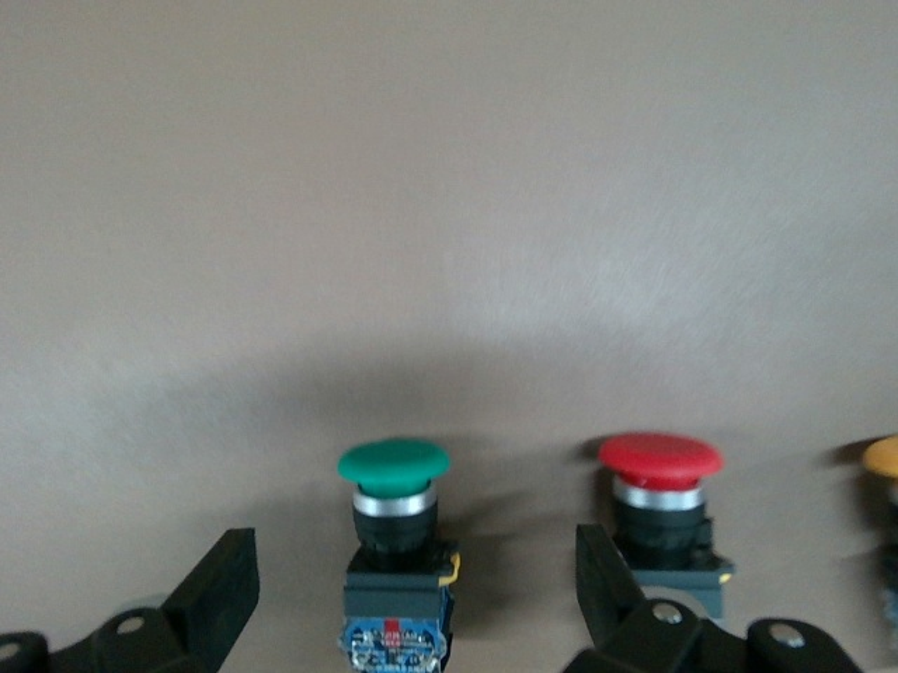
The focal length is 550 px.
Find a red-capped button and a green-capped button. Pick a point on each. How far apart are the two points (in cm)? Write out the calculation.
Red-capped button: at (655, 461), depth ≈ 17.2 cm
Green-capped button: at (390, 468), depth ≈ 18.0 cm
Gap across the image ≈ 8.5 cm
Depth gap = 18.0 − 17.2 = 0.8 cm
Distance = √(gap across the image² + depth gap²) = √(8.5² + 0.8²) = 8.5 cm
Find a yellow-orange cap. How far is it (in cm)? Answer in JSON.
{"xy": [877, 452], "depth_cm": 17.9}
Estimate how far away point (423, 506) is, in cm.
18.1
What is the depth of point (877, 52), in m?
0.187
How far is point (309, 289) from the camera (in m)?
0.209
